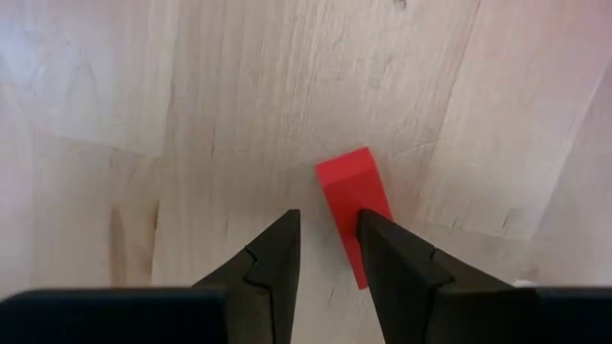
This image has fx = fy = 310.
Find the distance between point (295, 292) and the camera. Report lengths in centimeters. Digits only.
9.0

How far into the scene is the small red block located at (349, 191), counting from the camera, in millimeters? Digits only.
103

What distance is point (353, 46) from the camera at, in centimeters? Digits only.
9.9

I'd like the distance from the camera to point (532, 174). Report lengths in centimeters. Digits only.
10.7

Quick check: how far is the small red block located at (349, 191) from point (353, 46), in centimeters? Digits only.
4.7

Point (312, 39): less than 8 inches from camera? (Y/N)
Y

